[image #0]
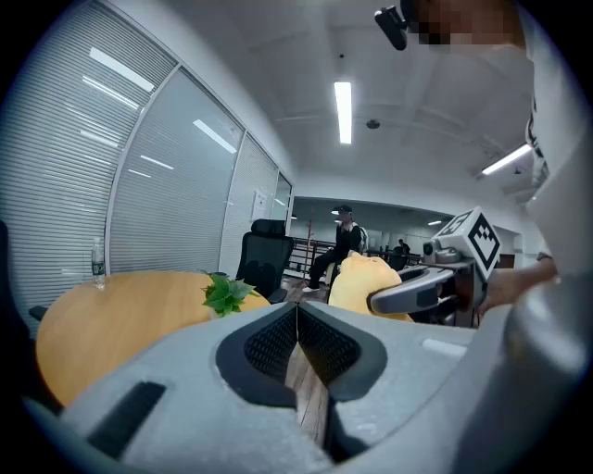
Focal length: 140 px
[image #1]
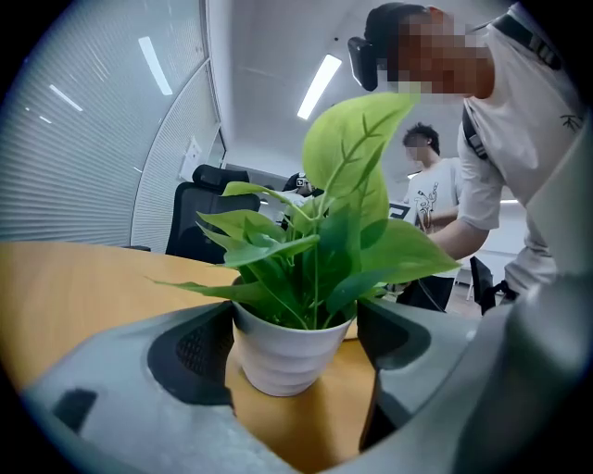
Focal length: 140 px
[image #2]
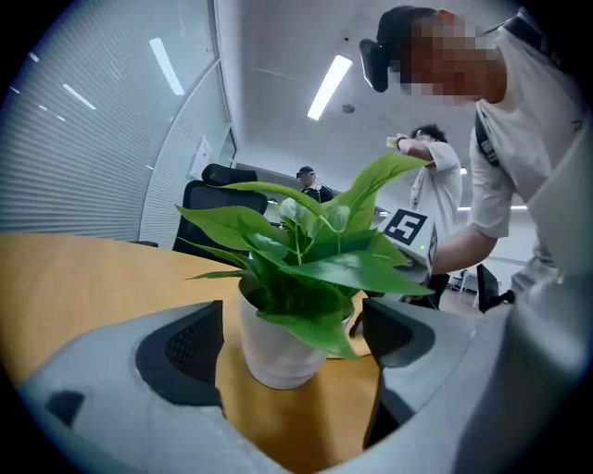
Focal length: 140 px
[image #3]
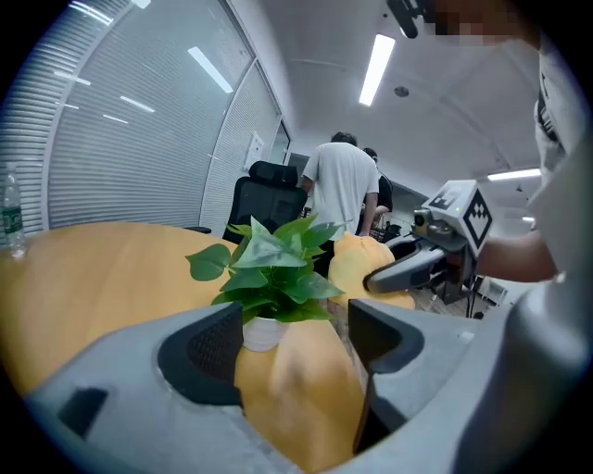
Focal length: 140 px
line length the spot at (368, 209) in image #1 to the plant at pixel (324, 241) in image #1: 0.1ft
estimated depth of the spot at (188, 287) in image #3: 0.9ft
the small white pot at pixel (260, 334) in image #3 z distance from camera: 0.6ft
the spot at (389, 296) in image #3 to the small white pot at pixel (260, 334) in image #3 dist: 0.6ft
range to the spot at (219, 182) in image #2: 2.7ft
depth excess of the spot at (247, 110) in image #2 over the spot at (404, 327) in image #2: 7.5ft
